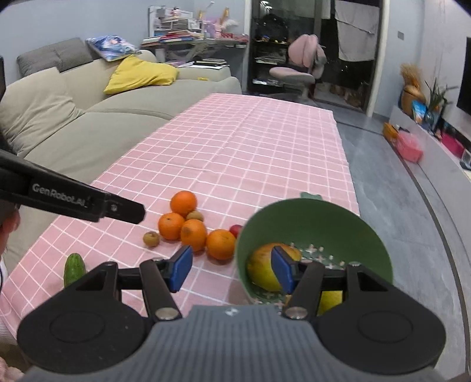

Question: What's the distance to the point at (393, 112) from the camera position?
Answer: 2035 mm.

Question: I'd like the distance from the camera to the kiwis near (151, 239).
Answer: 317 mm.

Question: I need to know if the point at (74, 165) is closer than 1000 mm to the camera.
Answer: Yes.

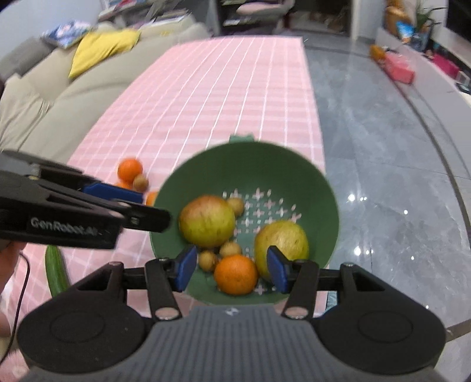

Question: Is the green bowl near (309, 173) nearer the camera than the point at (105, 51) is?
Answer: Yes.

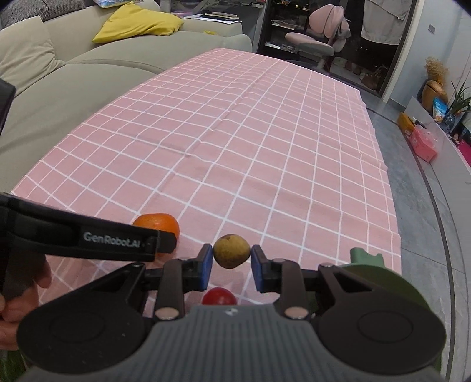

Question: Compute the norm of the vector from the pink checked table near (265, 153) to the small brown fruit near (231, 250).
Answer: 232 mm.

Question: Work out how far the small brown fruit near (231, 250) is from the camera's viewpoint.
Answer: 137 mm.

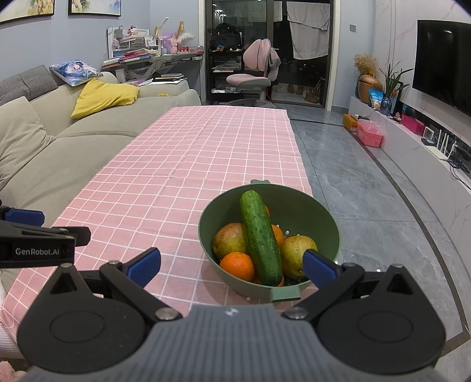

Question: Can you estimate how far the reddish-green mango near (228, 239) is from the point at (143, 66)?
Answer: 2258 mm.

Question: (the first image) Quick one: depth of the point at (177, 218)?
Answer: 331 mm.

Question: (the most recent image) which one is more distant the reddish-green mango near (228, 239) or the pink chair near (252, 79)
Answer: The pink chair.

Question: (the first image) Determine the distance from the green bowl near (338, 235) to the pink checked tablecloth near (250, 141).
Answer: 400 mm.

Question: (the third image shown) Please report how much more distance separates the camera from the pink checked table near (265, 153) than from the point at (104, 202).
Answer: 97 mm.

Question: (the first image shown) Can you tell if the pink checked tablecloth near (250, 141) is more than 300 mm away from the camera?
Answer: Yes.

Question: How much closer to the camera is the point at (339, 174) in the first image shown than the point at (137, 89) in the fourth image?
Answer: 937 mm.

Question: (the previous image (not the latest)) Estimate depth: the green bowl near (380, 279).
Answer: 139 mm.

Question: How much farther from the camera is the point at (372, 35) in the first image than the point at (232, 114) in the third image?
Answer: 1655 mm.

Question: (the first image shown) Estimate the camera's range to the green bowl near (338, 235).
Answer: 300 mm.

